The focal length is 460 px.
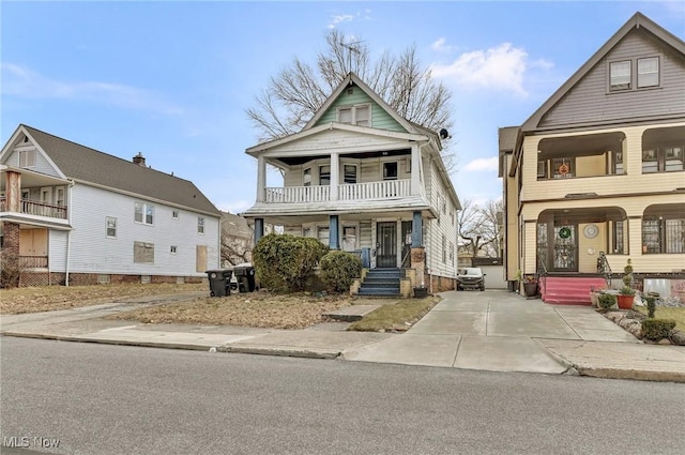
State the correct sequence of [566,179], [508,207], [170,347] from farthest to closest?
[508,207], [566,179], [170,347]

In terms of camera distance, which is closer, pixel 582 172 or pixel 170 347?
pixel 170 347

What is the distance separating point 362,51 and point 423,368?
2980 centimetres

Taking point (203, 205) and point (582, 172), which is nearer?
point (582, 172)

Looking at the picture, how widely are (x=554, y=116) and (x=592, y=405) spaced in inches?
567

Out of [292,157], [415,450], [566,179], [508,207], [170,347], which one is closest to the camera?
[415,450]

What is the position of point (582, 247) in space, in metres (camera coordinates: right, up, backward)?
(9.88, -0.84, -19.08)

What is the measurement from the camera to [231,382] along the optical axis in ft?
19.3

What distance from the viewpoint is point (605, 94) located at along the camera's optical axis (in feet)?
54.9

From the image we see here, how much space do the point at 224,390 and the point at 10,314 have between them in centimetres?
1213

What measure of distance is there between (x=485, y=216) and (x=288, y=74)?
3270cm

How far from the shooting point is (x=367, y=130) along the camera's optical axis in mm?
18578

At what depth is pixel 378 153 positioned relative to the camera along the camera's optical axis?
779 inches

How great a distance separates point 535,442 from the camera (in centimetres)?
388

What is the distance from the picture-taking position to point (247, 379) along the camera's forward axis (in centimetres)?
606

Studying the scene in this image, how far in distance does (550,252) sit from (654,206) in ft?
12.6

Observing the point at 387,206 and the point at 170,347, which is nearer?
the point at 170,347

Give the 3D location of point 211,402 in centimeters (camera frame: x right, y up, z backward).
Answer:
(-141, -188, -499)

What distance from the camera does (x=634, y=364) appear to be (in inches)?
266

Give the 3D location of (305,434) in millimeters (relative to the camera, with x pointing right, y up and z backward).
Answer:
(-321, -1797, -4035)

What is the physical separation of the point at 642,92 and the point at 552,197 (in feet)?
15.4

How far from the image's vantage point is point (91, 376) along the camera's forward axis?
6.15 m

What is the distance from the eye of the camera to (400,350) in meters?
8.09
